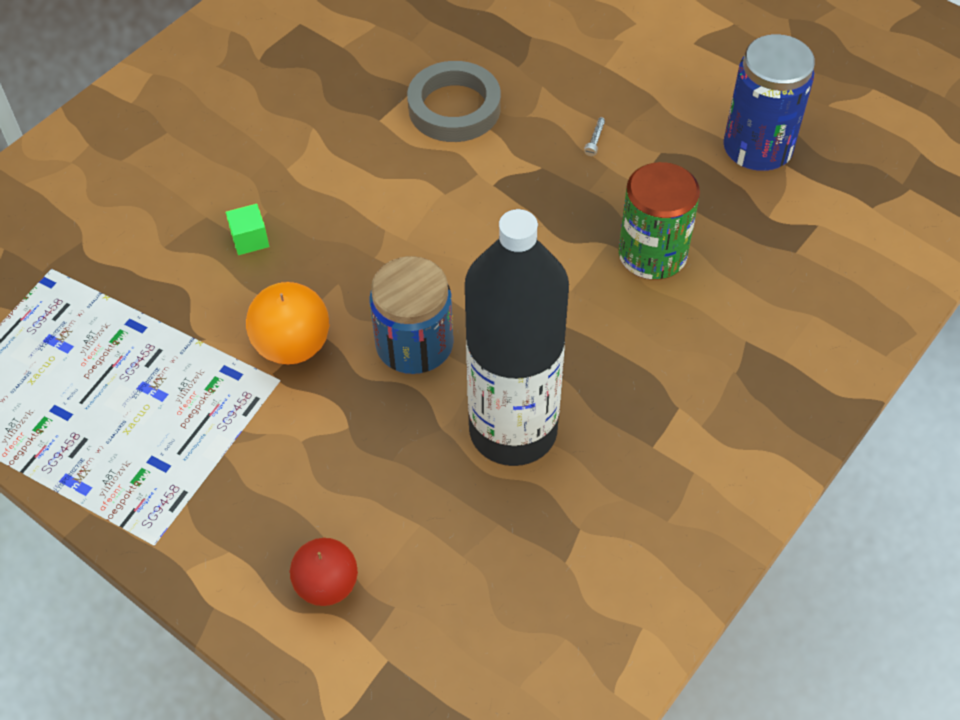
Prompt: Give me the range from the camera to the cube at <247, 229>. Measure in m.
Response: Roughly 1.38 m from the viewpoint.

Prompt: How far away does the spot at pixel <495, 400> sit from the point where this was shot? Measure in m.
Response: I'd say 1.16 m.

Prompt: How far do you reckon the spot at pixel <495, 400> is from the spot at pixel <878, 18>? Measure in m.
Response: I'd say 0.80 m.

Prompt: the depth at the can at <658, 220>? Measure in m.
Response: 1.30 m or so.

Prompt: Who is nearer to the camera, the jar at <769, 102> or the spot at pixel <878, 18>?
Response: The jar at <769, 102> sits closer.

